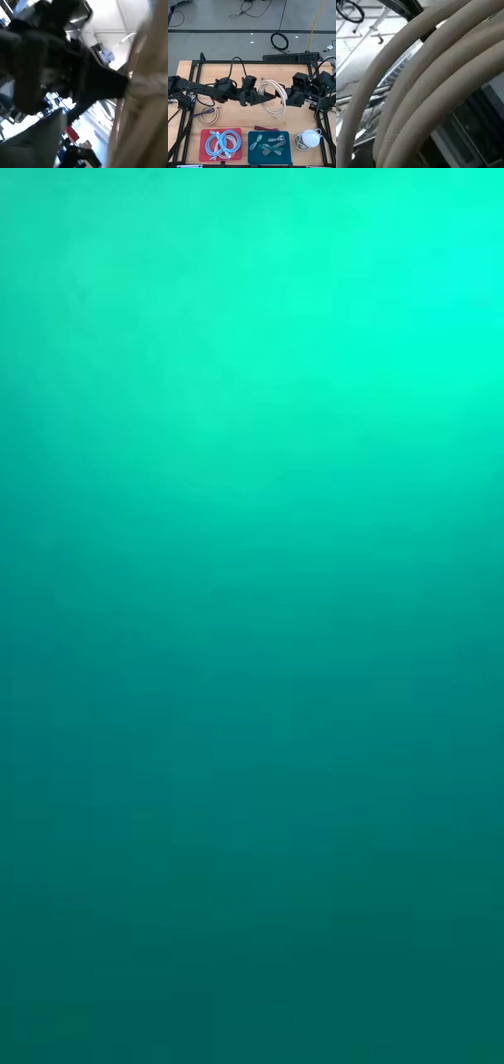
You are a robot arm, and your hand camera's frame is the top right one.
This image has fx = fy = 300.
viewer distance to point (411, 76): 4in.
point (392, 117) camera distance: 3in.
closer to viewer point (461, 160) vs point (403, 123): Point (403, 123).
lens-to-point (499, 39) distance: 3in.
